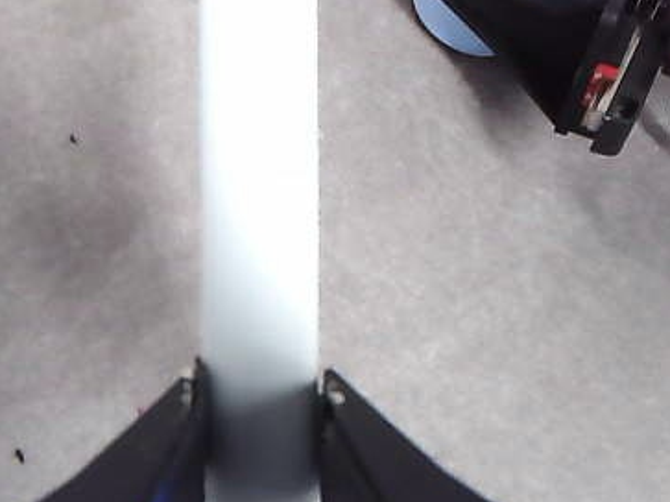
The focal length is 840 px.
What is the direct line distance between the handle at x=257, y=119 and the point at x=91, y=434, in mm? roughly 204 mm
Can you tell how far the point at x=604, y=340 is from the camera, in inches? roughly 14 in
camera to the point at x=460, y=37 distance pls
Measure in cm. roughly 38 cm
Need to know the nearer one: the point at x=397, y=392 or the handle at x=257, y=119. the handle at x=257, y=119
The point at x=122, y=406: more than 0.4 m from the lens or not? no
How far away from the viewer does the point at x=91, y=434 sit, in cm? roughly 29 cm
